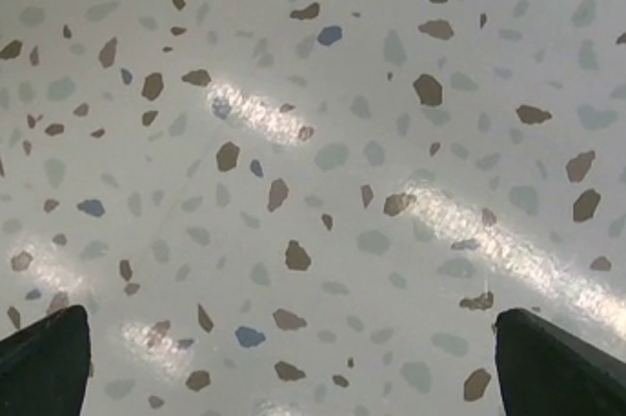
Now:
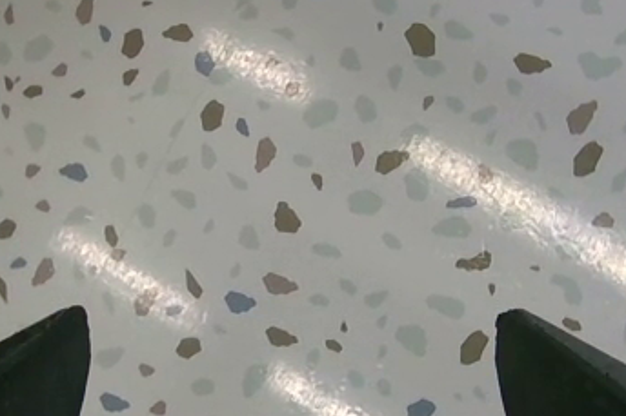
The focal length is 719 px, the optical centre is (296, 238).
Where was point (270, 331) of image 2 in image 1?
[278, 366]
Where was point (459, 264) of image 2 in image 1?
[463, 303]
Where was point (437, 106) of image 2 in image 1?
[443, 152]
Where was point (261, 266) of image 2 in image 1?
[271, 302]
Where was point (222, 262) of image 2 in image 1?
[234, 297]
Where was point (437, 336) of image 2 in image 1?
[441, 373]
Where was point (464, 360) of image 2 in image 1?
[467, 397]
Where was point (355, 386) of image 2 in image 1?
out of view
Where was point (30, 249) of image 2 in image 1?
[45, 281]
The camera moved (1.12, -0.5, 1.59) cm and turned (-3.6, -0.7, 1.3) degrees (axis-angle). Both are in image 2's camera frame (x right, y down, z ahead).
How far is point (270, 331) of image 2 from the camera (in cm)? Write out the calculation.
Same point in image 1: (278, 366)
Lens distortion: small
Corrected for the turn = (278, 366) rotated by (3.6, 0.7, -1.3) degrees = (289, 320)
Parallax in x = 289 - 270 = 19 px
Pixels from centre = 289 - 296 = -7 px
Depth = (focal length · move right - pixels from centre · move ahead) / parallax = (719 · 1.12 - (-7) · 1.59) / 19 = (805.28 - (-11.13)) / 19 = 816.41 / 19 = 43.0 cm
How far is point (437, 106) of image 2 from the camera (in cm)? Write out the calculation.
Same point in image 1: (443, 152)
Lens distortion: small
Corrected for the turn = (443, 152) rotated by (3.6, 0.7, -1.3) degrees = (451, 102)
Parallax in x = 451 - 437 = 14 px
Pixels from centre = 451 - 296 = 155 px
Depth = (focal length · move right - pixels from centre · move ahead) / parallax = (719 · 1.12 - 155 · 1.59) / 14 = (805.28 - 246.45) / 14 = 558.83 / 14 = 39.9 cm
